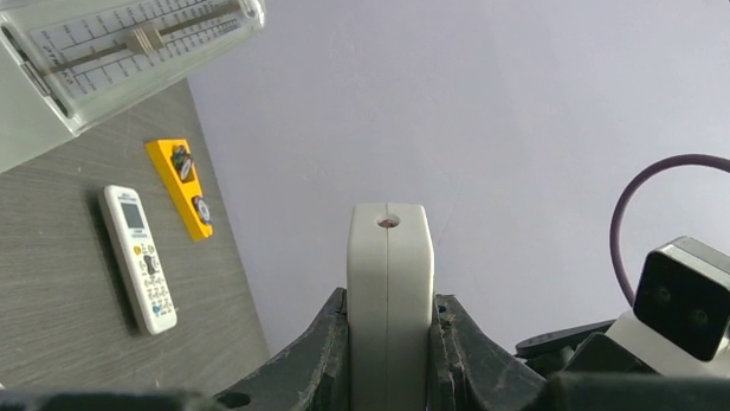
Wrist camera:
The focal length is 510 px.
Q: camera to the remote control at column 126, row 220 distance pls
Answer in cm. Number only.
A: 43.2
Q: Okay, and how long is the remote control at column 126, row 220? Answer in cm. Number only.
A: 13.0
